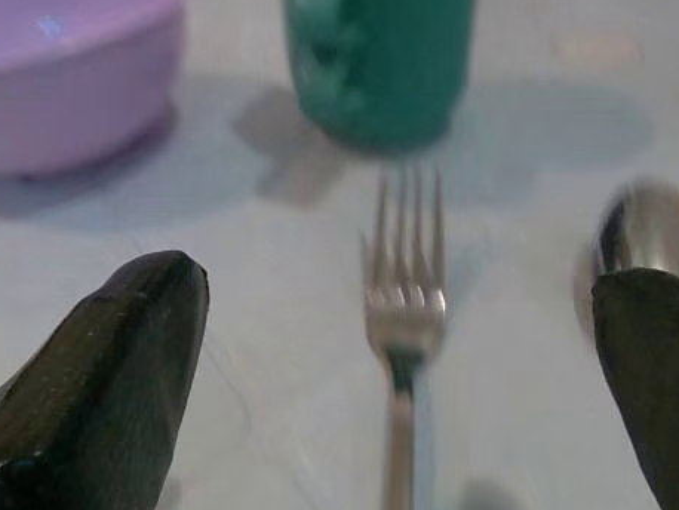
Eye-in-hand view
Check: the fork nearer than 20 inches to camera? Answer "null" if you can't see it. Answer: yep
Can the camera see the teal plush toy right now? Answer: nope
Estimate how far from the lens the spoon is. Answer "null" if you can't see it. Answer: 6.8 inches
